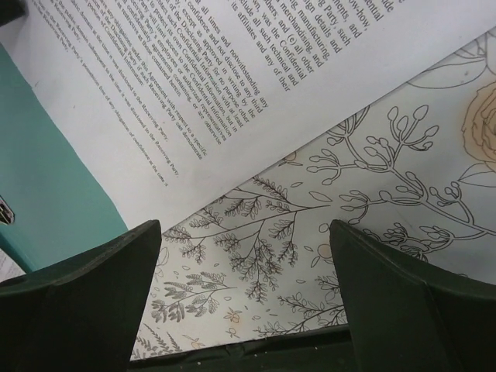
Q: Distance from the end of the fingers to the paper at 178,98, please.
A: About 7.9 cm
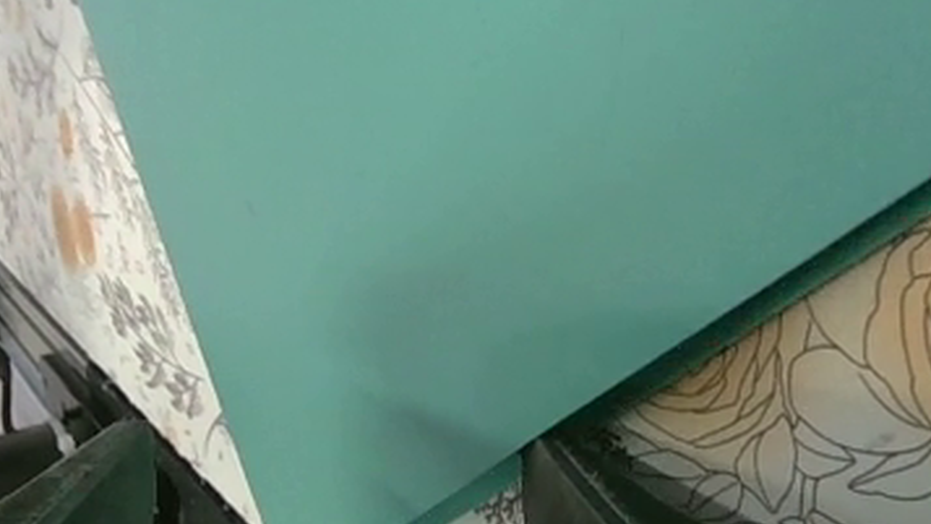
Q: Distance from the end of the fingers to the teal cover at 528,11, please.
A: About 6.6 cm
